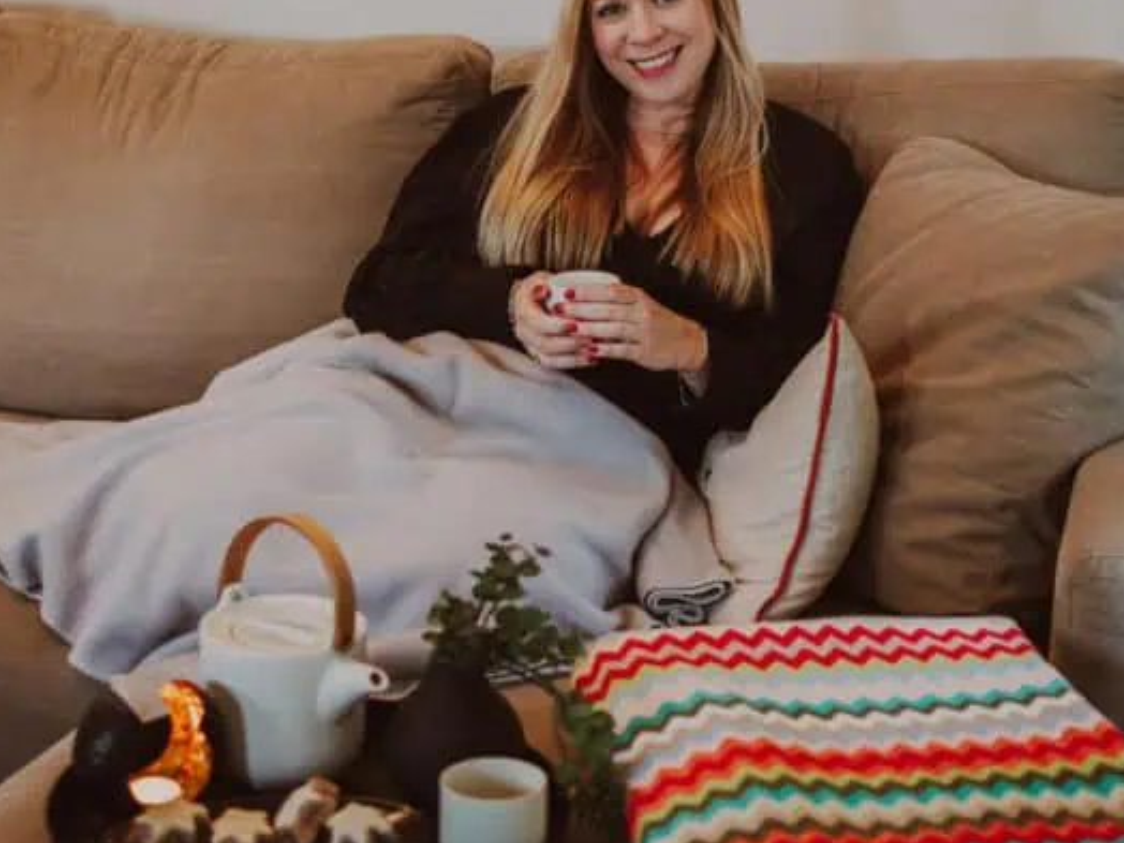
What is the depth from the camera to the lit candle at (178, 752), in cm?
135.0
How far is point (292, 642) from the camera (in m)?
1.359
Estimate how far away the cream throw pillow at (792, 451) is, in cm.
180.4
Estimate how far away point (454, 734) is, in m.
1.335
